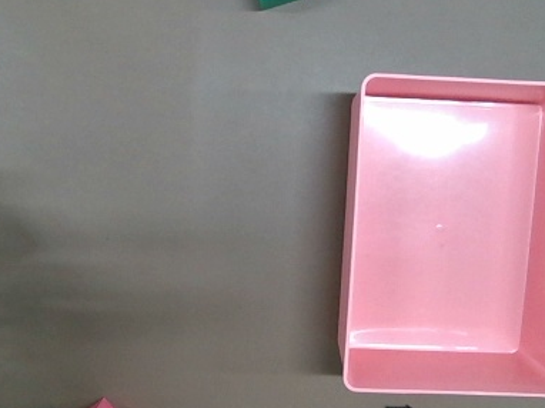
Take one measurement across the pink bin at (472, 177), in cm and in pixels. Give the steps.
Actual span ≈ 32.6 cm
Opposite edges: (462, 392), (480, 80)
Span in pixels = √((480 − 462)² + (392 − 80)²) = 313 px
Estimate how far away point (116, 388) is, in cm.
67.1
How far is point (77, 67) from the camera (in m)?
0.625
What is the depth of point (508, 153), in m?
0.638
